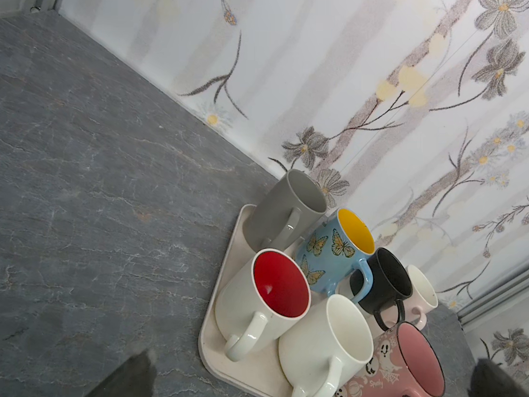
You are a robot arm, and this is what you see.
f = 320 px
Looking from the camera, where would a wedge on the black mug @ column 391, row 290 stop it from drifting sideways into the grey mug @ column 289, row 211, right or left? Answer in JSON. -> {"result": "left"}
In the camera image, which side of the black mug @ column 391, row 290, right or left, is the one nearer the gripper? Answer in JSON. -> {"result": "left"}
